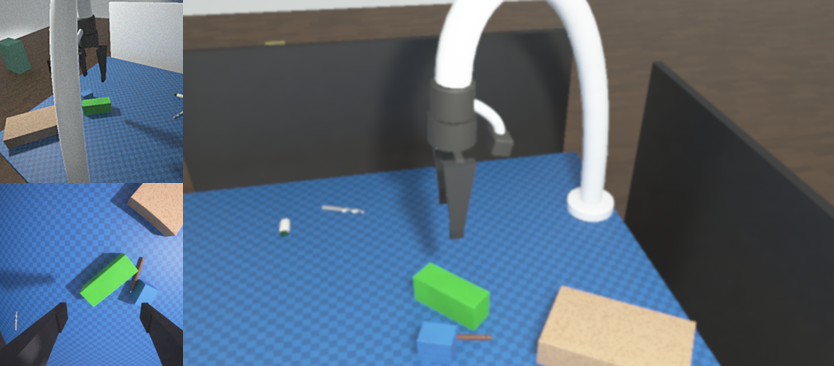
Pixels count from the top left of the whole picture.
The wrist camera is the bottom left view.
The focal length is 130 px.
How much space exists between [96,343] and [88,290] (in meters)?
0.192

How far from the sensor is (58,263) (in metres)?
0.285

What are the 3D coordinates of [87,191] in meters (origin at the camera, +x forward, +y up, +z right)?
(0.241, 0.187, -0.015)

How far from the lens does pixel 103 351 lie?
33.3cm

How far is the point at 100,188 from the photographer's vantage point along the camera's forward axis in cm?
23.7

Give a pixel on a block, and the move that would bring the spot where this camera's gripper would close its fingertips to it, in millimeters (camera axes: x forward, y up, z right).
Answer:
[108, 279], offset (111, 26, 20)

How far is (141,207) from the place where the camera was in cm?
20.3

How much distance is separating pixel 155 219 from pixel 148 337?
0.312 meters

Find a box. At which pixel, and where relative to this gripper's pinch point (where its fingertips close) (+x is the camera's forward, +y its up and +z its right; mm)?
(166,204), offset (68, 176, 130)

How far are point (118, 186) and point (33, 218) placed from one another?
0.700 ft

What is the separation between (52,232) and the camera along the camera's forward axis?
10.63 inches

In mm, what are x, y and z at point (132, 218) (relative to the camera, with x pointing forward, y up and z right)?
(245, 122, 87)

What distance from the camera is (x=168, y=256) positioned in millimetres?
253

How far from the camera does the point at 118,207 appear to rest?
9.55 inches

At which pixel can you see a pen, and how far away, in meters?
(137, 273), 0.262 meters

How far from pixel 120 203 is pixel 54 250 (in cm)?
18.2

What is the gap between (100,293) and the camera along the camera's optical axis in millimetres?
237
